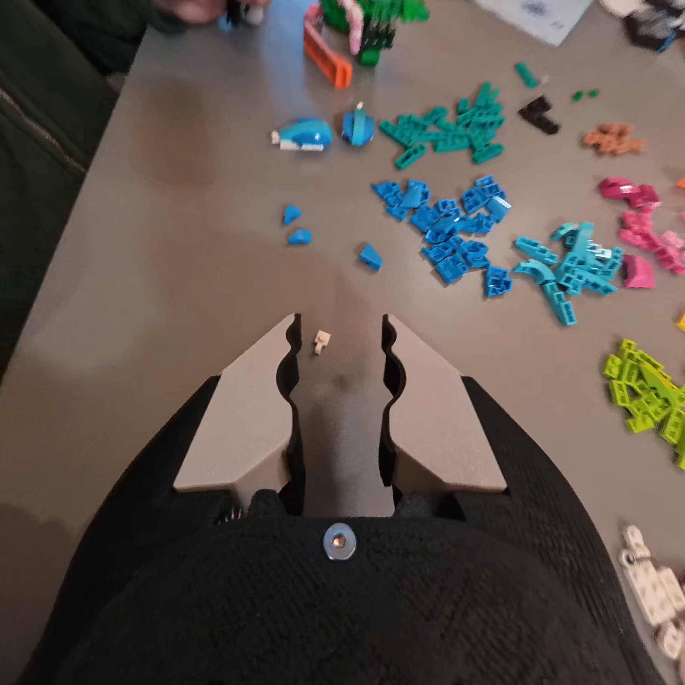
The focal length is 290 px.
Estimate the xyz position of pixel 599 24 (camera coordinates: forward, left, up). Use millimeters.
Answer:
(344, -308, 381)

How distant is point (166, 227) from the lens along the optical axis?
19.0cm

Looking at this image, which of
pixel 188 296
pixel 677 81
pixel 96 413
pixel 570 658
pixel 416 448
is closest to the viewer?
pixel 570 658

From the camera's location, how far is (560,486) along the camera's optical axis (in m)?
0.062

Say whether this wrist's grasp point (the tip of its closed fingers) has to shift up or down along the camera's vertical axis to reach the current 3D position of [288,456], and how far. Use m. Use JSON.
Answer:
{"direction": "down", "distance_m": 0.042}

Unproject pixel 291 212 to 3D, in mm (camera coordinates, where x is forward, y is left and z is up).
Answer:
(199, 35, 90)

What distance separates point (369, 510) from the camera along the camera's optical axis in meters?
0.151

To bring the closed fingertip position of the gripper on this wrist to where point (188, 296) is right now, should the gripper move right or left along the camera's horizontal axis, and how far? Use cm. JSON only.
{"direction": "left", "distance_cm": 9.4}

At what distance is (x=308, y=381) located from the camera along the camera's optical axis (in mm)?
169

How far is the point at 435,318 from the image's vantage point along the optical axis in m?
0.193

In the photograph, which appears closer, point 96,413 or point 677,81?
point 96,413

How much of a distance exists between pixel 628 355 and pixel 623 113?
27.4 cm

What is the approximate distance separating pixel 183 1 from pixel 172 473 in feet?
1.207

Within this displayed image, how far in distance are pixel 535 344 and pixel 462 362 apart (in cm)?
5.6

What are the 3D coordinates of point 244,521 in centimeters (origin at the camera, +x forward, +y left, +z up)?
(5.3, 1.8, -3.3)

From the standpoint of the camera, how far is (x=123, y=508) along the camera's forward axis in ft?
0.193

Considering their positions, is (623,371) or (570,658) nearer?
(570,658)

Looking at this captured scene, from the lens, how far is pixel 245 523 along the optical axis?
53 mm

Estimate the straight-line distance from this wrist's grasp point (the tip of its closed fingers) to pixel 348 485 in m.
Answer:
0.090

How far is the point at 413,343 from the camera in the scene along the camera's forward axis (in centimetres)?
11.1

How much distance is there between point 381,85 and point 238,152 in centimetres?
15.1

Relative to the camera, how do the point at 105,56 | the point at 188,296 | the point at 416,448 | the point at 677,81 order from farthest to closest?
the point at 677,81, the point at 105,56, the point at 188,296, the point at 416,448

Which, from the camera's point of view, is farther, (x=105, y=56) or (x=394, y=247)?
(x=105, y=56)

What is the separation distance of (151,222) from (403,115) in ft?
0.716

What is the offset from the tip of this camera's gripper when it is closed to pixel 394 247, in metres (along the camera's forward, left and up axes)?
(0.054, -0.038, 0.055)

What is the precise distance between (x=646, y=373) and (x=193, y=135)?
1.176ft

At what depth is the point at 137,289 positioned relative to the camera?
0.174 m
